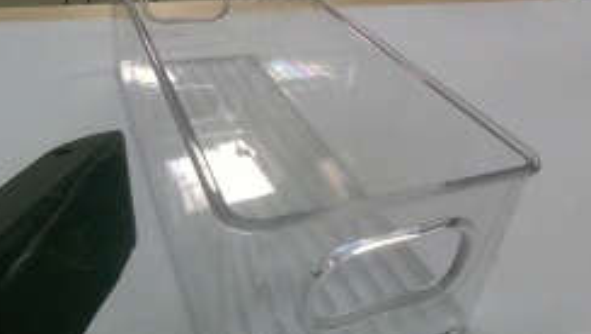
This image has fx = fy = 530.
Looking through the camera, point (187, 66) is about 35.3 centimetres away.
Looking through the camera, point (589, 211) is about 26.4 centimetres away.
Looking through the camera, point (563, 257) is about 23.3 centimetres away.
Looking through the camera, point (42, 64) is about 33.7 centimetres away.
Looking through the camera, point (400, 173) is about 22.4 centimetres away.
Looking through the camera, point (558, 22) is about 53.0 centimetres away.
